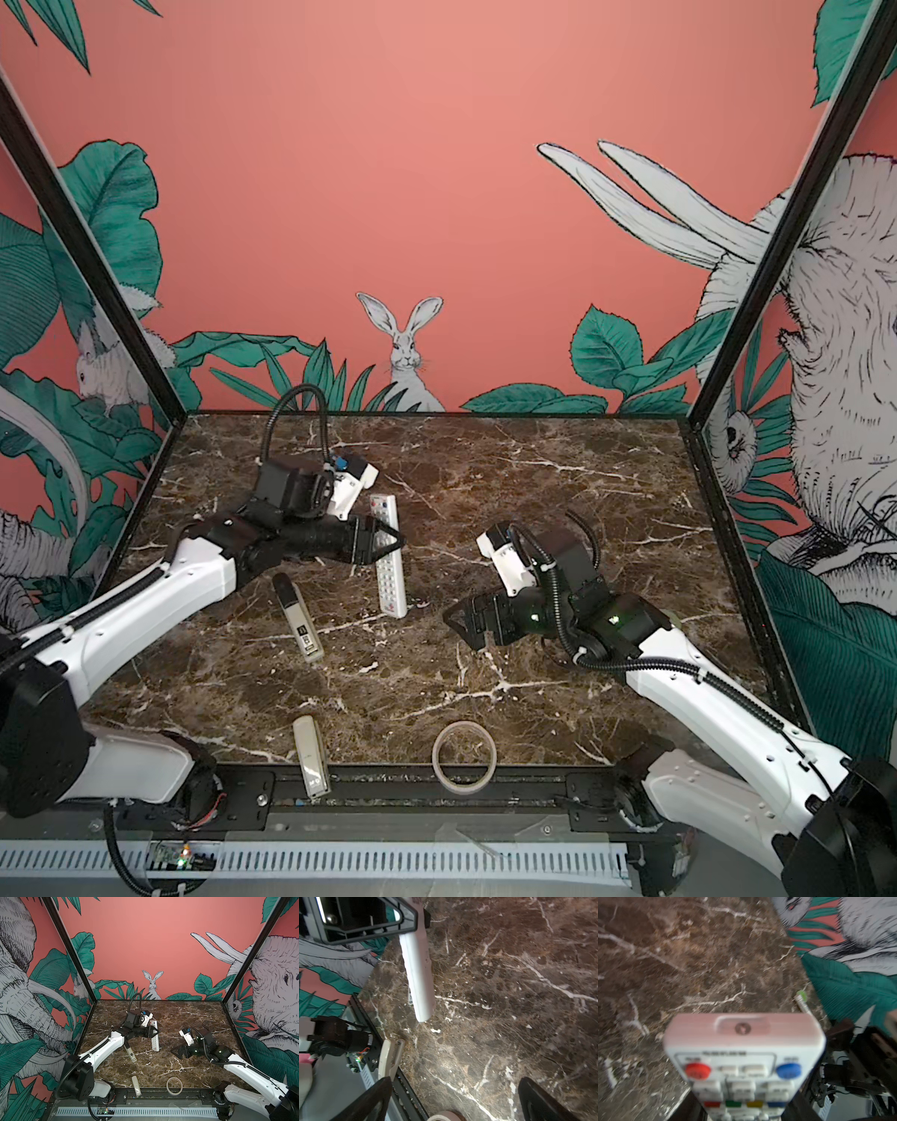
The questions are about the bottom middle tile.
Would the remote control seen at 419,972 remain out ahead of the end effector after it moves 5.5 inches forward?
no
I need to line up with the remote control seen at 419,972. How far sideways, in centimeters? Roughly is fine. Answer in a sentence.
In the left-right direction, the remote control seen at 419,972 is displaced from the claw by 4 centimeters to the left.
